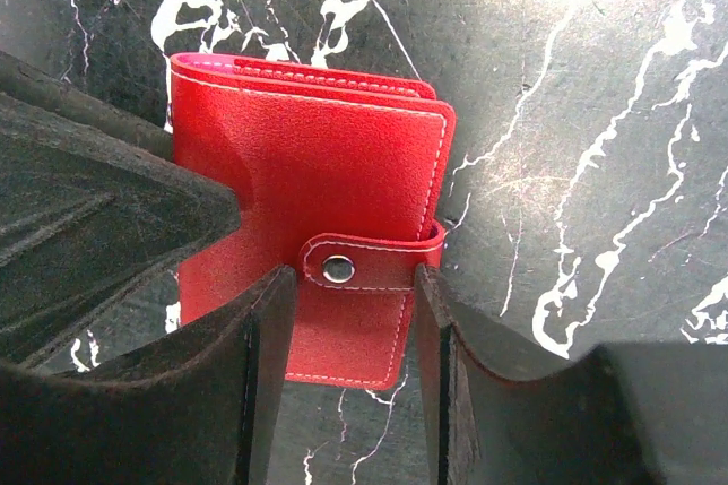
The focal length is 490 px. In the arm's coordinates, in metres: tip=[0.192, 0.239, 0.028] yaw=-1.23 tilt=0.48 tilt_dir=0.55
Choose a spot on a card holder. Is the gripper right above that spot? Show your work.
Card holder: pixel (325, 140)
Going straight down, the gripper lands at: (351, 276)
Gap right in the picture: about -0.005 m
Gap up in the picture: about 0.043 m
Picture right, in the arm's axes = (cos(yaw), sin(yaw)) = (cos(-1.23), sin(-1.23)) = (0.334, -0.942)
Picture up, in the arm's axes = (-sin(yaw), cos(yaw)) = (0.942, 0.334)
Move = gap right * picture right + gap up * picture up = -0.005 * (0.334, -0.942) + 0.043 * (0.942, 0.334) = (0.039, 0.019) m
Target = tip + move = (0.192, 0.239) + (0.039, 0.019) = (0.231, 0.258) m
Distance to move = sqrt(0.039^2 + 0.019^2) = 0.043 m
Lined up (within 0.02 m)? 0.043 >= 0.02, so no
